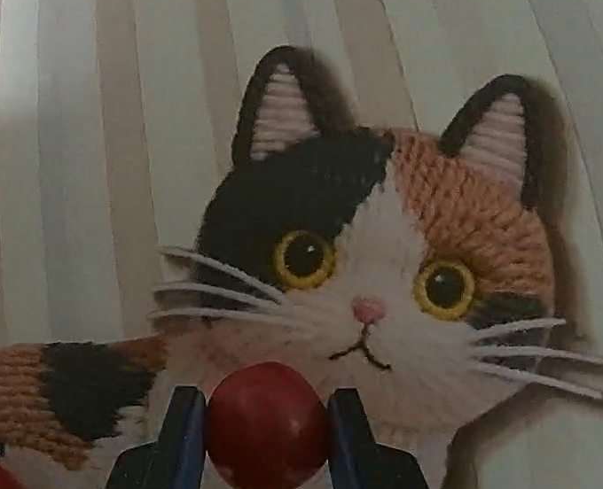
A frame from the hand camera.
Which is closer: the surface at (294,51), the surface at (530,248)?
A: the surface at (294,51)
B: the surface at (530,248)
Answer:
B
Could you estimate how far the surface at (147,254) is from the camera?
A: 0.159m
B: 0.077m
Answer:
A
What's the range from the camera to the surface at (74,84)?
A: 0.354m
B: 0.721m
C: 0.085m
D: 0.173m
Answer:
D
